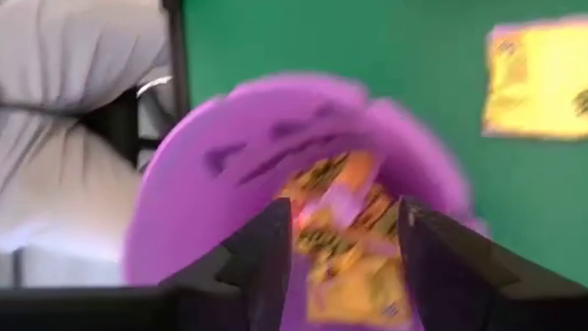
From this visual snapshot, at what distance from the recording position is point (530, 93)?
0.738 ft

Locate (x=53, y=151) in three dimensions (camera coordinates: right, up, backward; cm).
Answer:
(-36.1, 2.1, -55.9)

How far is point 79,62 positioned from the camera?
22.21 inches

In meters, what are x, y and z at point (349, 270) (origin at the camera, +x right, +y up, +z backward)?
(0.033, -0.062, -0.212)

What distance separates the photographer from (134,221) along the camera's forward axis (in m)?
0.190

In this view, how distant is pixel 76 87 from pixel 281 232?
0.608 m

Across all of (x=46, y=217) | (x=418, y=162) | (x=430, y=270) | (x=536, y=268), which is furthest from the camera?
(x=46, y=217)

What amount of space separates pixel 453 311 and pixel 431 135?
0.199 m

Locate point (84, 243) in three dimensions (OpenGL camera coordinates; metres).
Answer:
(-0.321, -0.119, -0.572)

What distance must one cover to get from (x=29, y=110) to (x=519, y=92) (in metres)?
0.619

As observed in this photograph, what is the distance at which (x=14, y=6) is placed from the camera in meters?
0.519

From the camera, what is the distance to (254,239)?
0.249ft

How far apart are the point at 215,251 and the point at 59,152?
23.62 inches

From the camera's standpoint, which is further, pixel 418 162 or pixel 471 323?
pixel 418 162

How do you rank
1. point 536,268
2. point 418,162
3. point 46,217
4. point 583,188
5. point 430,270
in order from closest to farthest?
point 536,268, point 430,270, point 418,162, point 583,188, point 46,217

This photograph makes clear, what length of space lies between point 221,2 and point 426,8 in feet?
0.619

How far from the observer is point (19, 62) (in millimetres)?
518

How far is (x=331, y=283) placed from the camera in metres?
0.216

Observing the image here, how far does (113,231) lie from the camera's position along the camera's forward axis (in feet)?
1.893

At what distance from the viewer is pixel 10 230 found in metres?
0.533

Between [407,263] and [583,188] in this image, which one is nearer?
[407,263]

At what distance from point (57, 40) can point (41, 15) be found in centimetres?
3.7

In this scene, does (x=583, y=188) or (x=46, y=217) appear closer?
(x=583, y=188)
